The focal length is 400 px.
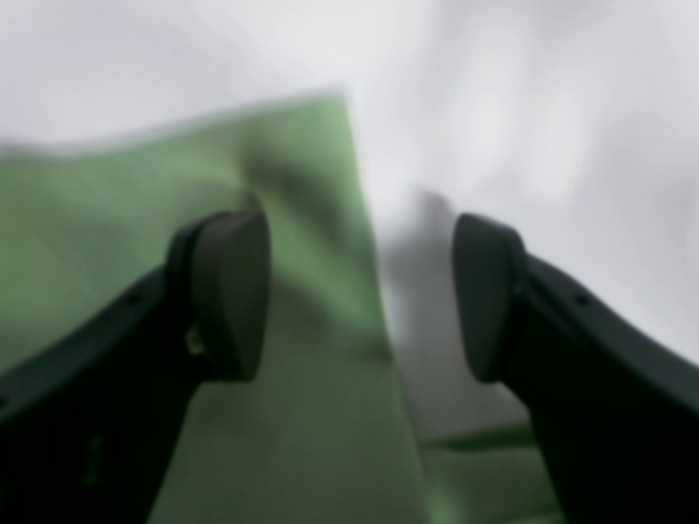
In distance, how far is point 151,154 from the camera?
0.463 ft

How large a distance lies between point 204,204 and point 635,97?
0.456 ft

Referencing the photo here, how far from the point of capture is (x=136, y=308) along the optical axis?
0.076m

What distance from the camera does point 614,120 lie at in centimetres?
11.3

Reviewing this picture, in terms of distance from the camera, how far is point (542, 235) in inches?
4.62

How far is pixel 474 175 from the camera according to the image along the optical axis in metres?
0.121

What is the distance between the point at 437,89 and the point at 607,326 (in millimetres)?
87

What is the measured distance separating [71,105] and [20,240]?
5.5 centimetres

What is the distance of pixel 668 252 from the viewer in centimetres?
11.1

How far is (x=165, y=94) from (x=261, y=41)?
38 millimetres

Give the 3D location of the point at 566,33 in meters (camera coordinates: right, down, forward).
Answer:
(0.064, -0.067, 0.115)

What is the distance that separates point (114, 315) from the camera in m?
0.074

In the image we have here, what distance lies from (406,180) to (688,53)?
8.7 centimetres

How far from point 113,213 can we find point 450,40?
0.129m

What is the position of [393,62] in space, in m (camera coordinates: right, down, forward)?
(0.014, -0.062, 0.124)

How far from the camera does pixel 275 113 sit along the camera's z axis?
0.132m

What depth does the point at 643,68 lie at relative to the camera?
0.367 ft

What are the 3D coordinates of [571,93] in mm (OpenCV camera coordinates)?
(65, -50, 115)
